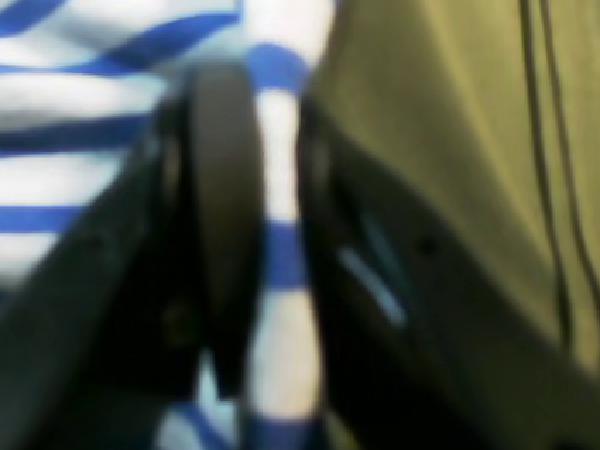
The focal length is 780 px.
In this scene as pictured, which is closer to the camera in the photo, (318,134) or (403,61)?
(318,134)

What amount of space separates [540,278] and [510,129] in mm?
41

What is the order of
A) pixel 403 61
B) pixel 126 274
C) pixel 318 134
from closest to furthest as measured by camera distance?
1. pixel 126 274
2. pixel 318 134
3. pixel 403 61

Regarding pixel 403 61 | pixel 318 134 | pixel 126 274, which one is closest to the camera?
pixel 126 274

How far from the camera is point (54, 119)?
0.165 metres

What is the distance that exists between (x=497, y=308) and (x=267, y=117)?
43mm

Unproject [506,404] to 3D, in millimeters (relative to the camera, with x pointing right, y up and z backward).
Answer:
(16, -14, -64)

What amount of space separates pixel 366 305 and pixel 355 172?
0.020 meters

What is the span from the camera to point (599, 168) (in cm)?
20.3

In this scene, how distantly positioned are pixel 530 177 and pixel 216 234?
13.1cm

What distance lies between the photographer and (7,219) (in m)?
0.162

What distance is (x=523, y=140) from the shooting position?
20.7cm

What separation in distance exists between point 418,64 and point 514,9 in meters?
0.032

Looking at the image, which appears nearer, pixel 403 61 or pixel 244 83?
pixel 244 83

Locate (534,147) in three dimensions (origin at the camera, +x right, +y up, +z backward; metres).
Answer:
(0.061, 0.021, -0.206)

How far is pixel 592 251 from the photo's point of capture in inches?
7.78

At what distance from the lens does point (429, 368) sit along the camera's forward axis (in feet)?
0.225

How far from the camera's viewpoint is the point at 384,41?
0.218 m

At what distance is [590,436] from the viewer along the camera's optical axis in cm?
6.1

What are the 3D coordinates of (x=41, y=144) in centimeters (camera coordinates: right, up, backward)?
(-5.7, 1.8, -16.8)

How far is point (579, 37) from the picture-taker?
0.214 metres

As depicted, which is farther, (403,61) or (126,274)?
(403,61)
